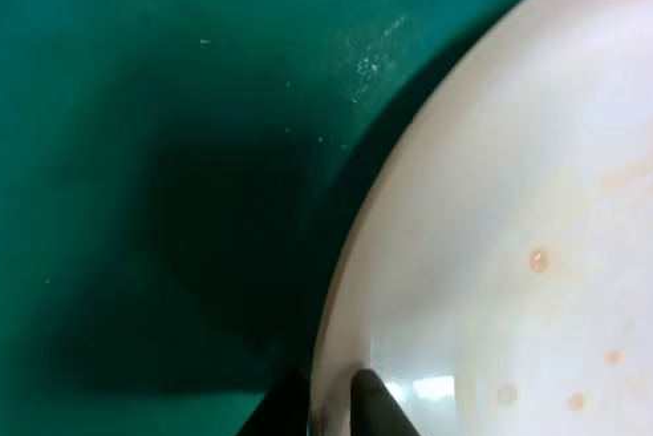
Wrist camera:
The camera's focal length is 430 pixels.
In the gripper's frame of reference, is the plate at 567,235 up or down from the jaws' axis, and how much (centimeters)? Reply in plain English. The gripper's vertical error to the plate at 567,235, expressed in its own frame, is 2.9 cm up.
Q: in the gripper's frame, how should the end effector translate to align with the tray at 540,209 (centimeters)? Reply in plain English. Before approaching the tray at 540,209, the arm must first move 4.8 cm to the right and 3.5 cm up.
If the hand keeps moving straight where it points, how far until the fingertips are level with the tray at 540,209 (centimeters)? Reply in plain English. Along the tool axis, the tray at 540,209 sits beyond the tool tip by 1.8 cm.
